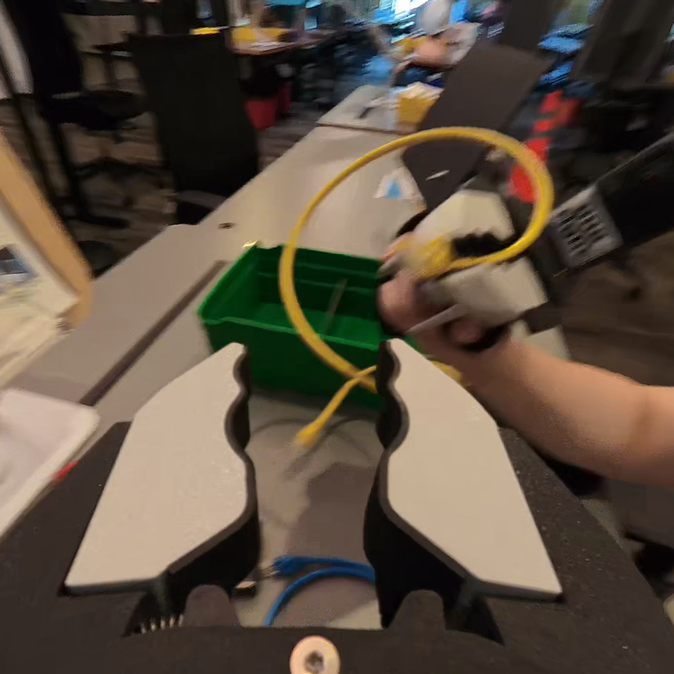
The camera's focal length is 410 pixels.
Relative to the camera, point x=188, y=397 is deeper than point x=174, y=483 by 24 mm.
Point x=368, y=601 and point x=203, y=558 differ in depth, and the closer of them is point x=203, y=558.
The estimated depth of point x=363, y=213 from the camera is 1119 mm.
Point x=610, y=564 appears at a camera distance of 64 mm.
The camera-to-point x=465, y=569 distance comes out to 61 mm.
